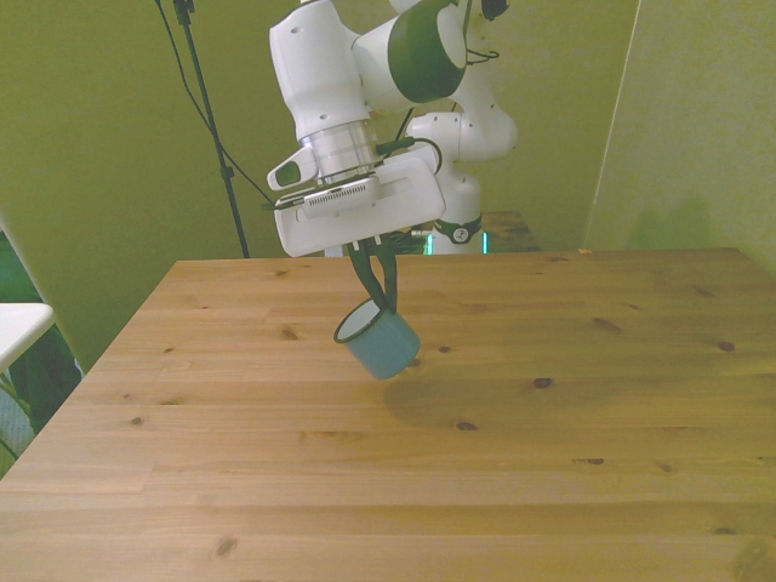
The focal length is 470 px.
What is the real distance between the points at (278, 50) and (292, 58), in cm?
2.2
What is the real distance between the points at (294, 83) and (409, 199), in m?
0.17
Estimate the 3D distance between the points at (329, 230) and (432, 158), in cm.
14.4
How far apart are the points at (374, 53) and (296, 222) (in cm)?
20.5
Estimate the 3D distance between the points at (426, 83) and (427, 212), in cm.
13.6
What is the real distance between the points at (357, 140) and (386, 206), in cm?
7.9
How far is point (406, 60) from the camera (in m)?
0.49
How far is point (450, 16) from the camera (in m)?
0.50
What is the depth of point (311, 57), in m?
0.48
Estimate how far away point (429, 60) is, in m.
0.49
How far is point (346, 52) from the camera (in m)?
0.49
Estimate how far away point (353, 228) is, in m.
0.55
